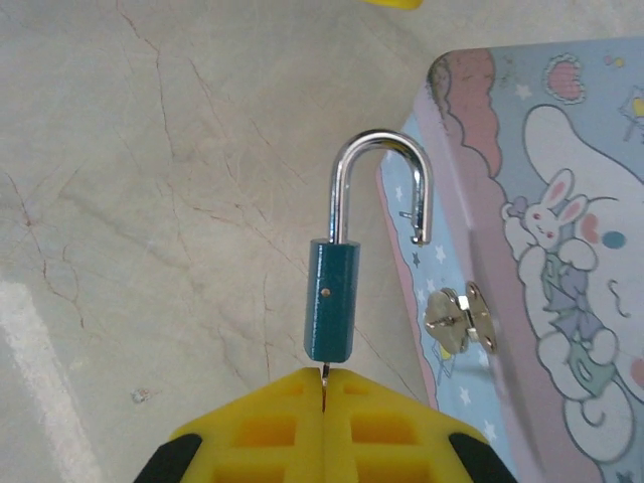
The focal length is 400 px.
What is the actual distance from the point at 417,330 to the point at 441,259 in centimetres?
5.1

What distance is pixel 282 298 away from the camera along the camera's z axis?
0.580 ft

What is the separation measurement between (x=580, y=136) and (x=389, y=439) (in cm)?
11.6

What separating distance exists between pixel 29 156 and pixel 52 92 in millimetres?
34

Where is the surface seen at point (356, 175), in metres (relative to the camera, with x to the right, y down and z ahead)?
(0.020, -0.034, 0.197)

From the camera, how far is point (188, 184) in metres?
0.18

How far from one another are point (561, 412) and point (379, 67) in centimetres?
18.2

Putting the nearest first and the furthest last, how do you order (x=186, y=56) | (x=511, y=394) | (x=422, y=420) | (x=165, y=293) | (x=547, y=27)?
(x=422, y=420) → (x=511, y=394) → (x=165, y=293) → (x=186, y=56) → (x=547, y=27)

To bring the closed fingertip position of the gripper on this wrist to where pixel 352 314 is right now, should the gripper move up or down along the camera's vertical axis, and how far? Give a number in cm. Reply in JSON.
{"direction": "up", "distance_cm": 2.0}

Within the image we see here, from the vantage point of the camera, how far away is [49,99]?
186 millimetres

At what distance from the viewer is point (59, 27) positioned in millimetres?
196

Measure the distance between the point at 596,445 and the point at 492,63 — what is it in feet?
0.39

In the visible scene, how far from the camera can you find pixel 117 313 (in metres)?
0.17

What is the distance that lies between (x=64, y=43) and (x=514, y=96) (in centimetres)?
20.7

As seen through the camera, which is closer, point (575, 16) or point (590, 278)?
point (590, 278)

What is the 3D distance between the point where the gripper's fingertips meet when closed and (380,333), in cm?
9.0

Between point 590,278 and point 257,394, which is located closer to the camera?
point 257,394

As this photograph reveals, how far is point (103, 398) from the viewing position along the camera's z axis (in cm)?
15.7

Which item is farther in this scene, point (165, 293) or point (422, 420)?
point (165, 293)

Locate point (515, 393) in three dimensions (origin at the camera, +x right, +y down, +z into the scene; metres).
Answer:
(0.053, 0.041, 0.105)

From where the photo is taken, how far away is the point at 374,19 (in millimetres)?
224

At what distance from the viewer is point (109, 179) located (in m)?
0.18

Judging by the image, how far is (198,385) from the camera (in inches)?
6.41

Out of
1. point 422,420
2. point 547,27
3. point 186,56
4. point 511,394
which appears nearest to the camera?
point 422,420

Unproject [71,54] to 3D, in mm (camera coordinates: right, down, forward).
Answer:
(-121, -93, 193)

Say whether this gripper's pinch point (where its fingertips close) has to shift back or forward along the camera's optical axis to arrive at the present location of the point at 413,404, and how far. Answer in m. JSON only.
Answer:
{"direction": "back", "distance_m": 0.019}

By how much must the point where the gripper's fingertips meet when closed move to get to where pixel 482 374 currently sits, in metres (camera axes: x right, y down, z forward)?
(0.049, 0.005, 0.028)
